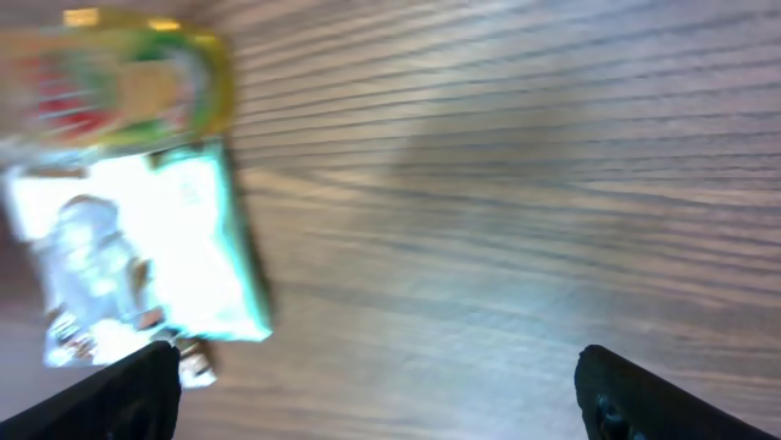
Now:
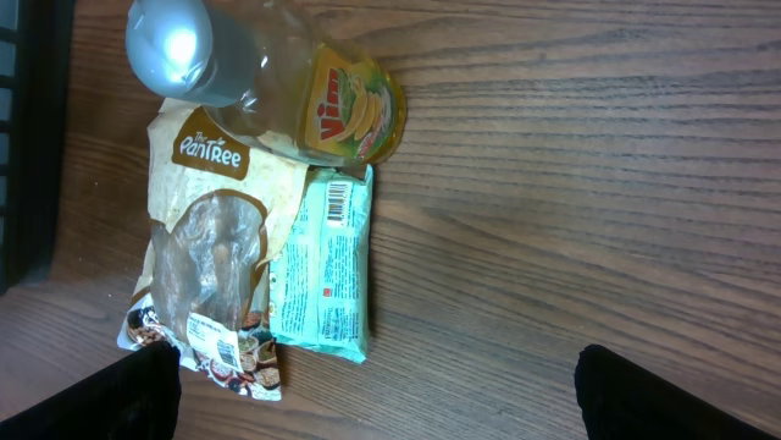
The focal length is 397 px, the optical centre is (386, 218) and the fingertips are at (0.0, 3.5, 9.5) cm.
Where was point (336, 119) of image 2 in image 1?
[86, 109]
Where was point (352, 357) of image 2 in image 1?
[252, 336]
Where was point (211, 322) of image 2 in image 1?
[120, 324]
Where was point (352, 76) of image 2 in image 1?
[88, 52]
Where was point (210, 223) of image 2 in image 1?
[77, 233]
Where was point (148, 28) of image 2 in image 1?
out of view
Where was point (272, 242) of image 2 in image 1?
[135, 242]
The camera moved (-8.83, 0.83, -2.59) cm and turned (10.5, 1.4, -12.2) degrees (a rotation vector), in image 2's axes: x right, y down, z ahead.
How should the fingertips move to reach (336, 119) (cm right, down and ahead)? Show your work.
In image 1: (86, 109)
Lens distortion: small
Corrected for the turn = (86, 109) rotated by (-10.5, -1.4, 12.2) degrees = (107, 123)
Parallax in x = 107 - 336 = -229 px
Pixels from centre = 107 - 386 = -279 px
Depth = (focal length * move right - pixels from centre * move ahead) / parallax = (397 * (-8.83) - (-279) * (-2.59)) / (-229) = (-3505.51 - 722.61) / (-229) = -4228.12 / (-229) = 18.5 cm
Right of the camera = (x - centre x) * depth / focal length = (336 - 386) * 18.5 / 397 = -2.3 cm
Down from the camera = (y - centre y) * depth / focal length = (119 - 218) * 18.5 / 397 = -4.6 cm
From the fingertips = (right, down, depth) - fingertips = (-2.3, -4.6, 18.5) - (0.0, 3.5, 9.5) = (-2.3, -8.1, 9.0) cm
Between the fingers? no
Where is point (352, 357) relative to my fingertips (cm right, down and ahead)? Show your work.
In image 1: (252, 336)
Lens distortion: small
Corrected for the turn = (252, 336) rotated by (-10.5, -1.4, 12.2) degrees = (200, 386)
Parallax in x = 200 - 352 = -152 px
Pixels from centre = 200 - 386 = -186 px
Depth = (focal length * move right - pixels from centre * move ahead) / parallax = (397 * (-8.83) - (-186) * (-2.59)) / (-152) = (-3505.51 - 481.74) / (-152) = -3987.25 / (-152) = 26.2 cm
Right of the camera = (x - centre x) * depth / focal length = (352 - 386) * 26.2 / 397 = -2.2 cm
Down from the camera = (y - centre y) * depth / focal length = (357 - 218) * 26.2 / 397 = 9.2 cm
From the fingertips = (right, down, depth) - fingertips = (-2.2, 9.2, 26.2) - (0.0, 3.5, 9.5) = (-2.2, 5.7, 16.7) cm
Between the fingers? no
